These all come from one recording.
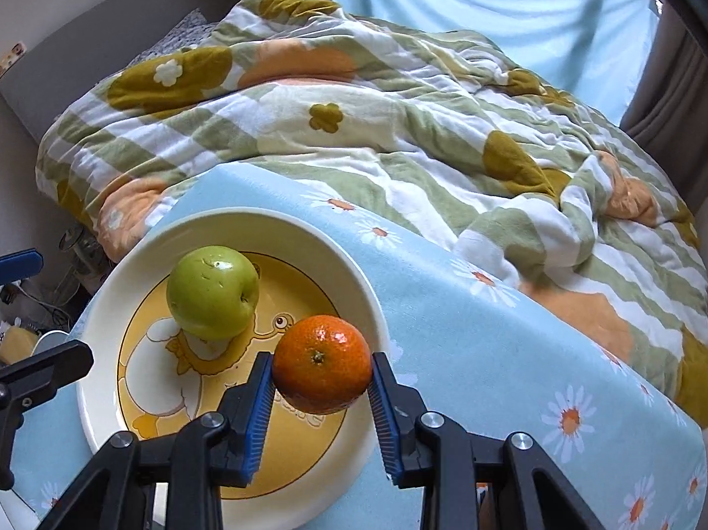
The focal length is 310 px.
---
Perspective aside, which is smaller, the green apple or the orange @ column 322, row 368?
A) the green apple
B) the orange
B
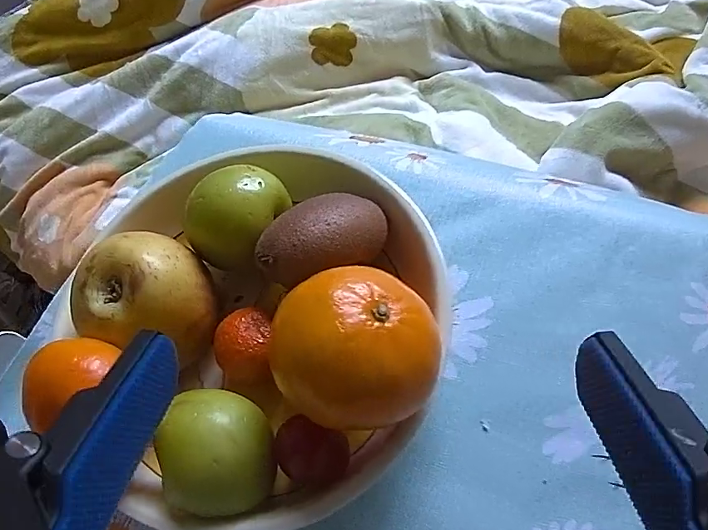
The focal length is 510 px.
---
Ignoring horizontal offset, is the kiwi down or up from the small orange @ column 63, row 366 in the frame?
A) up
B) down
A
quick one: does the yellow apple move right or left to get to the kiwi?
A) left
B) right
B
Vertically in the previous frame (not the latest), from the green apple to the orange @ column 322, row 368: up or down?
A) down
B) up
A
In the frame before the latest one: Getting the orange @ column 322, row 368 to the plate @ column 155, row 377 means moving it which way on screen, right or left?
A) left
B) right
A
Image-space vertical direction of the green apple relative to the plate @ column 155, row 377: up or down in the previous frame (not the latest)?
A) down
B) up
B
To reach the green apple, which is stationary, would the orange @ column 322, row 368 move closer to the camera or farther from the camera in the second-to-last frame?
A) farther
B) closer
A
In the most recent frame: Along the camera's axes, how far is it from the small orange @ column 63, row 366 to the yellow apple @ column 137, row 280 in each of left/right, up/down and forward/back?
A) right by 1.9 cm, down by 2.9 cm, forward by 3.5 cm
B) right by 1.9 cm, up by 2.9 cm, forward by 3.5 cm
B
